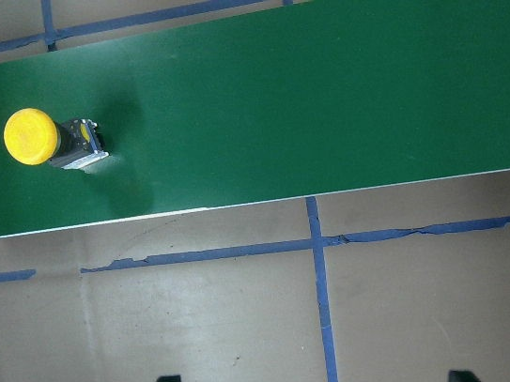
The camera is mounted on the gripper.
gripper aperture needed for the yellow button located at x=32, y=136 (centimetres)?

around 4 centimetres

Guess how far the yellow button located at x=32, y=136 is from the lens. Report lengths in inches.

around 12 inches

